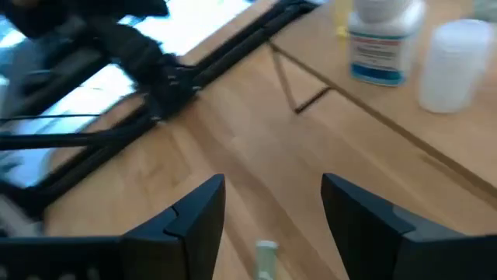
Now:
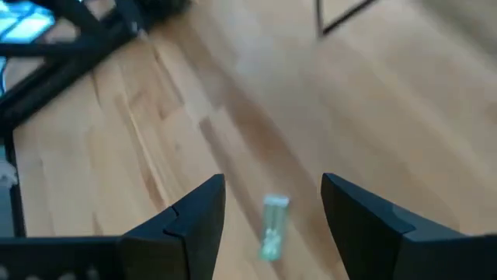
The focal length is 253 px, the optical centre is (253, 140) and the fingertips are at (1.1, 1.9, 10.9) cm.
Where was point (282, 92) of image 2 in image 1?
[269, 159]
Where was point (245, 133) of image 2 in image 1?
[240, 191]
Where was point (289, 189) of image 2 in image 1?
[277, 236]
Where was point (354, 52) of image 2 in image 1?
[321, 125]
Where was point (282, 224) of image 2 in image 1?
[272, 265]
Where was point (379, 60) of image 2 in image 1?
[340, 130]
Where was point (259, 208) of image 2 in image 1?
[252, 253]
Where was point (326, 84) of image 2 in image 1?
[303, 150]
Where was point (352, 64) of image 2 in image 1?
[321, 133]
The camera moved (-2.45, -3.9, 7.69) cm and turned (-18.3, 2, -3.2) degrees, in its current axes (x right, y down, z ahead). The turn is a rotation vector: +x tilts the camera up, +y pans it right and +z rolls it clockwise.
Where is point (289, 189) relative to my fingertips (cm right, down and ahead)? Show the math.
Same point in image 1: (277, 236)
Lens distortion: small
Without the rotation = (277, 236) rotated by (18.3, -2, 3.2) degrees = (264, 152)
Shift in y = 152 - 189 = -37 px
Pixels from centre = 152 - 140 = 12 px
Depth = (focal length * move down - pixels from centre * move ahead) / shift = (253 * (-3.9) - 12 * 7.69) / (-37) = (-986.7 - 92.28) / (-37) = -1078.98 / (-37) = 29.2 cm
Right of the camera = (x - centre x) * depth / focal length = (289 - 253) * 29.2 / 253 = 4.2 cm
Down from the camera = (y - centre y) * depth / focal length = (189 - 140) * 29.2 / 253 = 5.7 cm
Offset = (right, down, depth) - fingertips = (4.2, 5.7, 29.2) - (1.1, 1.9, 10.9) = (3.1, 3.8, 18.3) cm
If I closed now, would that point be between the fingertips? no
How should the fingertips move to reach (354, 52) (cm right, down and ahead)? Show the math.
Same point in image 1: (321, 125)
Lens distortion: small
Without the rotation = (321, 125) rotated by (18.3, -2, 3.2) degrees = (319, 44)
Shift in x = 319 - 354 = -35 px
Pixels from centre = 319 - 253 = 66 px
Depth = (focal length * move right - pixels from centre * move ahead) / shift = (253 * (-2.45) - 66 * 7.69) / (-35) = (-619.85 - 507.54) / (-35) = -1127.39 / (-35) = 32.2 cm
Right of the camera = (x - centre x) * depth / focal length = (354 - 253) * 32.2 / 253 = 12.9 cm
Down from the camera = (y - centre y) * depth / focal length = (52 - 140) * 32.2 / 253 = -11.2 cm
Offset = (right, down, depth) - fingertips = (12.9, -11.2, 32.2) - (1.1, 1.9, 10.9) = (11.8, -13.1, 21.3) cm
If I closed now, would that point be between the fingertips? no
